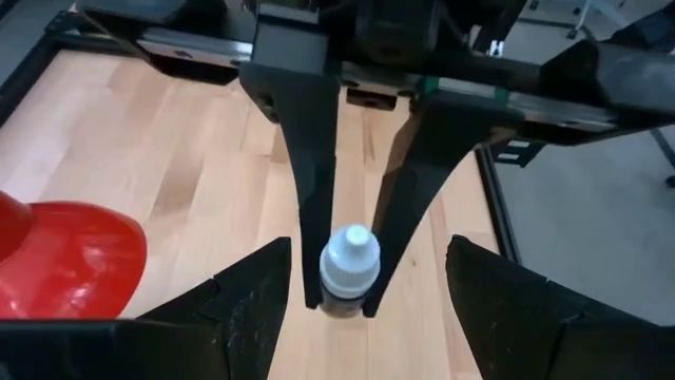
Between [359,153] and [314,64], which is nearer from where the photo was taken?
[314,64]

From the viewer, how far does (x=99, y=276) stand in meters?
0.222

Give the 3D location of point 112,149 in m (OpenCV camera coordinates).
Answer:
(-0.332, -0.065, 0.492)

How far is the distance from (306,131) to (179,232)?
1.261ft

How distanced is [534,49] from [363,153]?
266.7 centimetres

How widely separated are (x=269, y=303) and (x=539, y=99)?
11.1 cm

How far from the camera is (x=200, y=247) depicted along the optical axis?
1.406ft

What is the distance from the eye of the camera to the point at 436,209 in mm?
504

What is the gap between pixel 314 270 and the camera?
4.47 inches

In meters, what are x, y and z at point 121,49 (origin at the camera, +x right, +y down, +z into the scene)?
(-0.384, -0.254, 0.592)

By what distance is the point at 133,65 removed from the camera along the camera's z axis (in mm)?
592

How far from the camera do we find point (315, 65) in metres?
0.106

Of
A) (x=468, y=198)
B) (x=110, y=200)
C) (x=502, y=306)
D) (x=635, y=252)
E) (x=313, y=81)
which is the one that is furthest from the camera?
(x=635, y=252)

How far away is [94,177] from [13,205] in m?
0.300

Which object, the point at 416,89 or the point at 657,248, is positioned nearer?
the point at 416,89

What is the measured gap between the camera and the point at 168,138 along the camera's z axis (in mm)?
516

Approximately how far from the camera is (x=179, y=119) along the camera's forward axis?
1.765 ft

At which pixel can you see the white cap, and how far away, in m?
(351, 261), 0.093 m
